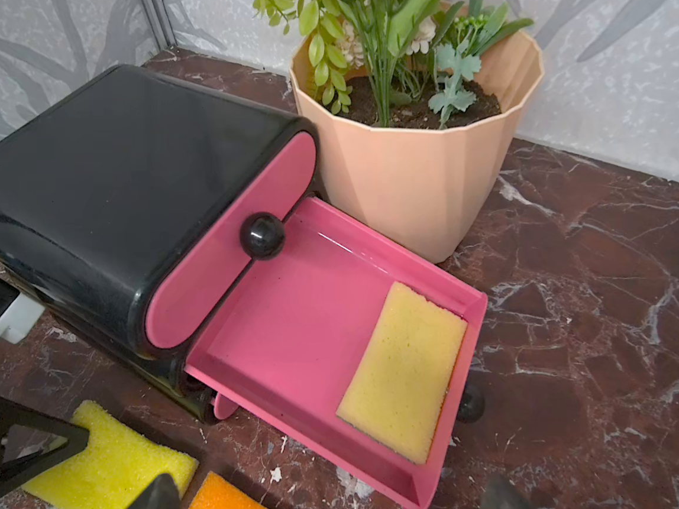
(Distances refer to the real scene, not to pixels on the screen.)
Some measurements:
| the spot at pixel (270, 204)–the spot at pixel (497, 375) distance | 24.6 cm |
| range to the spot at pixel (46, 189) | 25.2 cm |
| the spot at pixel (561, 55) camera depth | 49.6 cm |
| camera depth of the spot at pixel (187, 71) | 69.9 cm |
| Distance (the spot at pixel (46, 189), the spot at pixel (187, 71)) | 52.3 cm |
